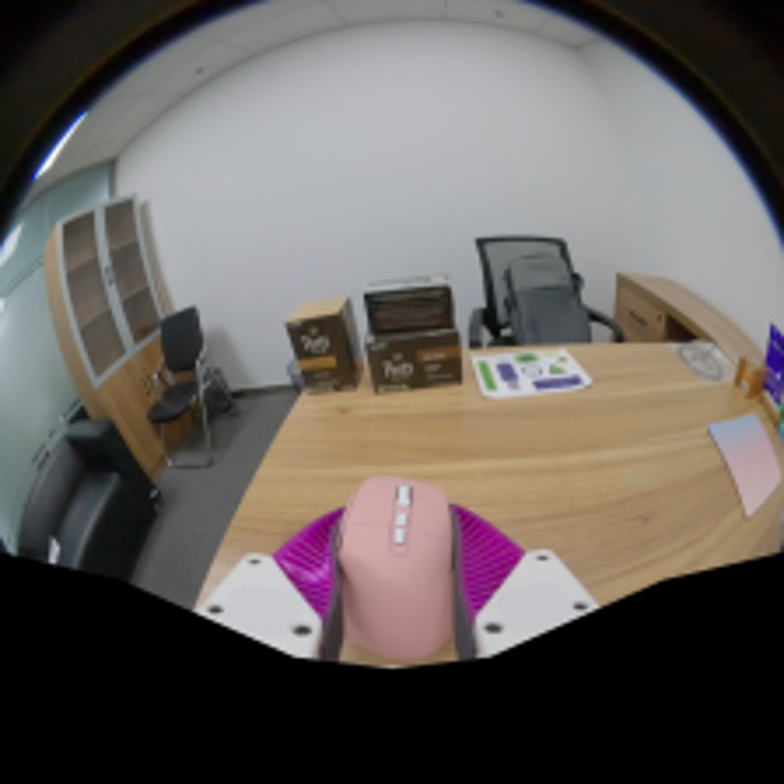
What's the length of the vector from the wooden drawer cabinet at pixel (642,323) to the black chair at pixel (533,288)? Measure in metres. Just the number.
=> 0.544
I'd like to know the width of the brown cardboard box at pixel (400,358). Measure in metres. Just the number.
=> 0.089
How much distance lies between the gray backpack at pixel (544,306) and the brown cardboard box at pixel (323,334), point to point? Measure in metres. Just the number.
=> 0.890
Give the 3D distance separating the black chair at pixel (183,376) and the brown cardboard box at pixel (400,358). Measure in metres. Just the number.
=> 2.097
